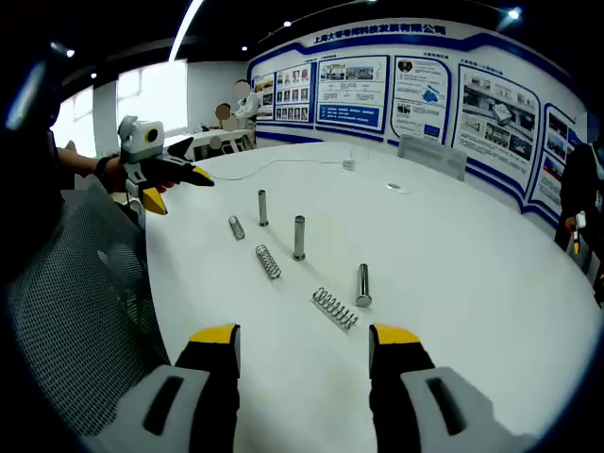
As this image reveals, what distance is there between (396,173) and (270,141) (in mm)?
3811

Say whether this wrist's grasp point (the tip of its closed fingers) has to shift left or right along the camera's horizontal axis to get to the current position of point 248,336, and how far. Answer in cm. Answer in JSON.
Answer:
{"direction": "left", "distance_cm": 5.6}

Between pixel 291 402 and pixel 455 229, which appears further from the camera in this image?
pixel 455 229

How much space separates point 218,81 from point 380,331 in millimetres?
5184

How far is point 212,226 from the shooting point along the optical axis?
12.28 inches

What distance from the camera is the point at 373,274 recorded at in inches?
9.27

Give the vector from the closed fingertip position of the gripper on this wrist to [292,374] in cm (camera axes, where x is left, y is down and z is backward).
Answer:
(1.5, 5.4, -0.8)

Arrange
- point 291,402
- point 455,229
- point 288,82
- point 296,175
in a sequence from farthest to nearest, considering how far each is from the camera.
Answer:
1. point 288,82
2. point 296,175
3. point 455,229
4. point 291,402

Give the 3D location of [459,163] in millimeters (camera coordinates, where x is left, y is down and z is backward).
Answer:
(-861, -387, -819)

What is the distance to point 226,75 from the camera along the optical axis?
332.5 centimetres

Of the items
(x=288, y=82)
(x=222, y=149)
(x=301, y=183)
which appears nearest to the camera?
(x=301, y=183)

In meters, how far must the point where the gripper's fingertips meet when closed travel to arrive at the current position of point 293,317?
0.063

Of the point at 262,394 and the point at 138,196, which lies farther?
the point at 138,196

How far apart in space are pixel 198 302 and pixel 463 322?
1.006 ft

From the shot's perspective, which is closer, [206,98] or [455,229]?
[455,229]

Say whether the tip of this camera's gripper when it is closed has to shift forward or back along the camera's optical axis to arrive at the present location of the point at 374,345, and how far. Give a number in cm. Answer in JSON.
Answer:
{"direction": "back", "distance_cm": 4.7}

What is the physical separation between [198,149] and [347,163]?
9.994ft

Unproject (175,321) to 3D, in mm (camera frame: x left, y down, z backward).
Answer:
(135, 92, -160)

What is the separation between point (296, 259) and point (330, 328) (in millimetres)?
105

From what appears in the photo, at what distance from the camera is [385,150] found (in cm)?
213.8

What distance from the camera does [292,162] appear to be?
2.192 ft

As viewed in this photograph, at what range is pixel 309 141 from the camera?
3062 mm

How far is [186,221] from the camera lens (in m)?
0.322

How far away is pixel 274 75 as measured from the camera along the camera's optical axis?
301.6 cm

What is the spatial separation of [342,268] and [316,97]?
3.134 meters

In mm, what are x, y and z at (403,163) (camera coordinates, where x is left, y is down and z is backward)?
(-475, -335, -841)

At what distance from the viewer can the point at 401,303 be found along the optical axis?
19.6 cm
